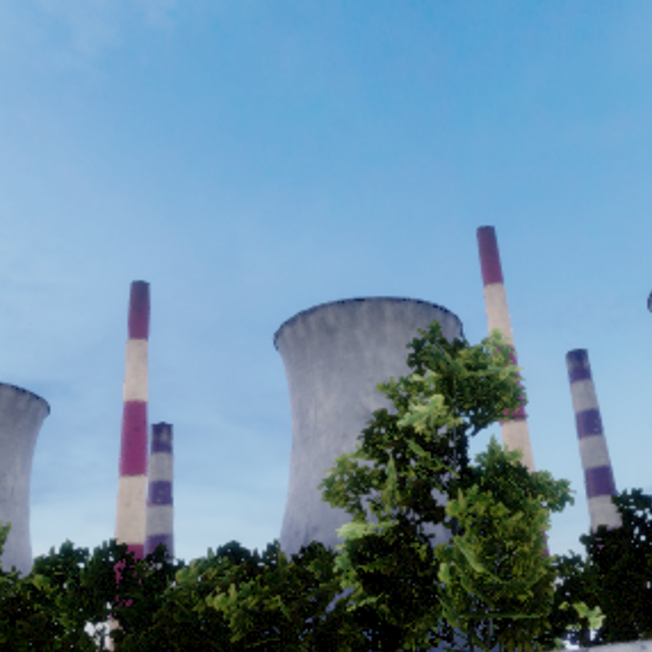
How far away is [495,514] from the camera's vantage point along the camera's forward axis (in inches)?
461

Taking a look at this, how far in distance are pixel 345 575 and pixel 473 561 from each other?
14.3ft

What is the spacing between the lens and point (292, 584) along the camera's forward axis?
14.3m

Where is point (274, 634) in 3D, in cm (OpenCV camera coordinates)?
(-88, 615, 1418)

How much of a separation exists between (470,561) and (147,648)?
747 centimetres

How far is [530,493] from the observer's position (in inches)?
493

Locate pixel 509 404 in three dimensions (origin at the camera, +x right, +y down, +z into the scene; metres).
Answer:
(3.77, 1.70, 14.15)

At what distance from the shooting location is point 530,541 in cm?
1125

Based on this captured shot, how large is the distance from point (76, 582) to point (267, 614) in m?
4.56

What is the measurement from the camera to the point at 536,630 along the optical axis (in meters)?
11.8

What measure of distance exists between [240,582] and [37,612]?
812cm

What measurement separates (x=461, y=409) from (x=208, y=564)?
6.02 meters

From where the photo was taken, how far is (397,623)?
47.1 feet

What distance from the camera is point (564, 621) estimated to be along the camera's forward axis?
12.8 m

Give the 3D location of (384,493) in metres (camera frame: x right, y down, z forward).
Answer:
(1.29, 3.55, 14.67)

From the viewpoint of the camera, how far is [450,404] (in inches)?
565

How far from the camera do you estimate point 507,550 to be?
40.3ft

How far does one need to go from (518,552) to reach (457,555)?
108 cm
